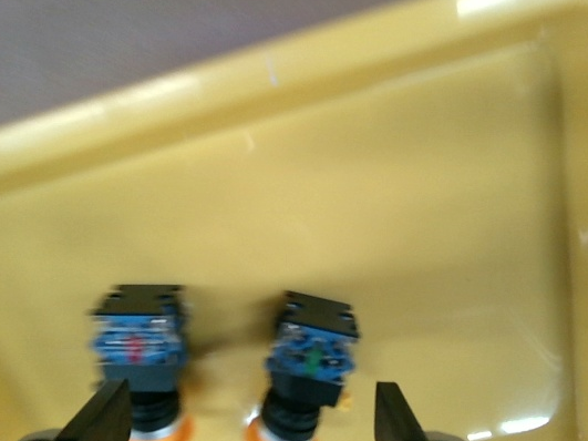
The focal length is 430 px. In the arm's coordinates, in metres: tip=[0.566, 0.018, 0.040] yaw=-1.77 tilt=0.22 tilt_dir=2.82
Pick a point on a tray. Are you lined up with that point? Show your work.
Tray: pixel (427, 192)
Going straight down, the gripper lands at: (265, 327)
Error right in the image ≈ 0.071 m
Error up in the image ≈ 0.068 m
Image right, in the arm's axes = (cos(yaw), sin(yaw)) = (cos(-1.77), sin(-1.77)) = (-0.198, -0.980)
Image up, in the arm's axes = (-sin(yaw), cos(yaw)) = (0.980, -0.198)
Move = error right × image right + error up × image up = 0.071 × (-0.198, -0.980) + 0.068 × (0.980, -0.198) = (0.053, -0.083) m
Goal = tip + move = (0.566, 0.018) + (0.053, -0.083) = (0.619, -0.065) m
Distance to move = √(0.053² + (-0.083)²) = 0.098 m
Lined up (within 0.02 m)? 0.098 ≥ 0.02, so no
